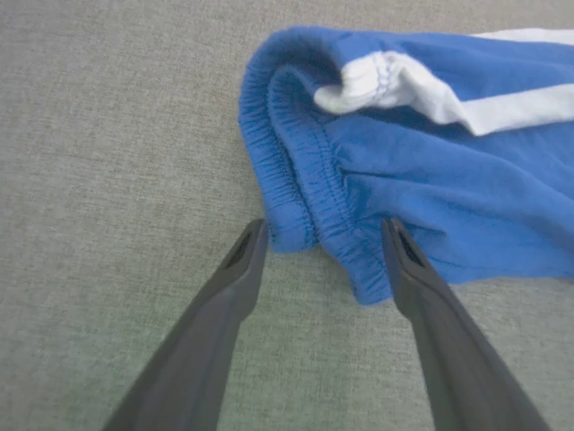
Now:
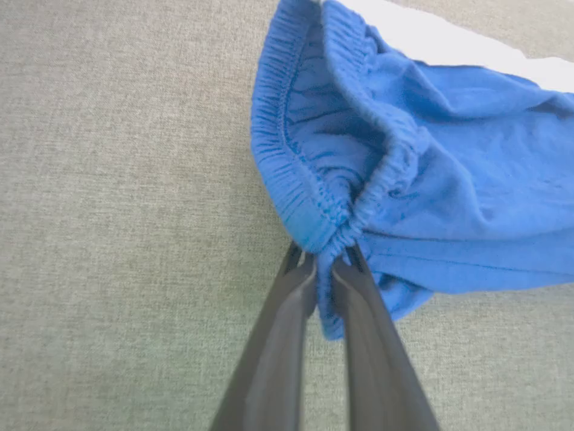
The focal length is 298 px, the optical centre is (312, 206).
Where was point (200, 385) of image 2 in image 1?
hidden
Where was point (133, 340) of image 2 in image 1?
[111, 357]
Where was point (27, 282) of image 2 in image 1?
[0, 276]
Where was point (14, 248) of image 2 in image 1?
out of view
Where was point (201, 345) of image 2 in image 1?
hidden
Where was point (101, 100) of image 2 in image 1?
[107, 76]
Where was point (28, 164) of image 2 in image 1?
[19, 141]
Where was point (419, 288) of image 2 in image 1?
hidden
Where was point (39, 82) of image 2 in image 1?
[43, 52]
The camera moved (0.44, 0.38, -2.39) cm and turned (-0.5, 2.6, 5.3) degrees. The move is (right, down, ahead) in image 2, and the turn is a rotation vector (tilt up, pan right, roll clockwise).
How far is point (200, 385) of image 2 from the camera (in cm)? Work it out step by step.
Match in image 1: hidden, so can't triangulate
Depth ≈ 13.4 cm
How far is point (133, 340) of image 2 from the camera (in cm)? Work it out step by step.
Match in image 1: (111, 357)
Lens distortion: small
With the camera's turn undone = (111, 357) rotated by (0.5, -2.6, -5.3) degrees = (107, 377)
Disparity in y = 377 - 340 = 37 px
Pixels from centre = 377 - 206 = 171 px
Depth = (focal length · move down - pixels from centre · move ahead) / disparity = (298 · 0.38 - 171 · (-2.39)) / 37 = (113.24 - (-408.69)) / 37 = 521.93 / 37 = 14.1 cm
